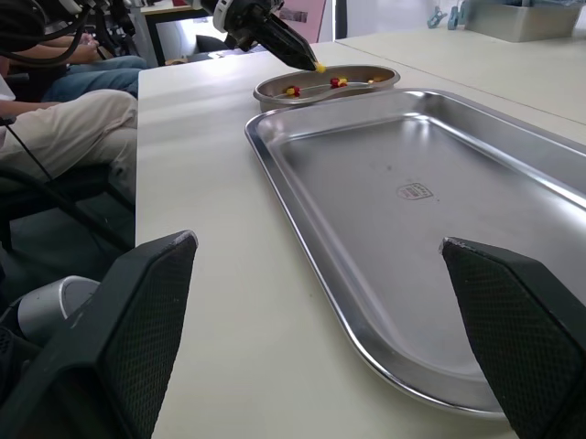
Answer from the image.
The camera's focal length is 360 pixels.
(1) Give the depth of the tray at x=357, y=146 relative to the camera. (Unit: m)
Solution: 0.344 metres
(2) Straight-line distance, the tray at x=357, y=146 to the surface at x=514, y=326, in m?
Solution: 0.290 metres
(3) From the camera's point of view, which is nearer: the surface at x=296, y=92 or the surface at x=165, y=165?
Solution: the surface at x=165, y=165
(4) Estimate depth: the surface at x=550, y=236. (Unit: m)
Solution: 0.218 metres
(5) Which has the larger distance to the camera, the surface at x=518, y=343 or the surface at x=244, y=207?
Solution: the surface at x=244, y=207
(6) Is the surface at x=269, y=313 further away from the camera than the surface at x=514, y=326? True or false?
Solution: true
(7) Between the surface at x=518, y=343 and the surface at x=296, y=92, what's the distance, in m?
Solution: 0.418 metres
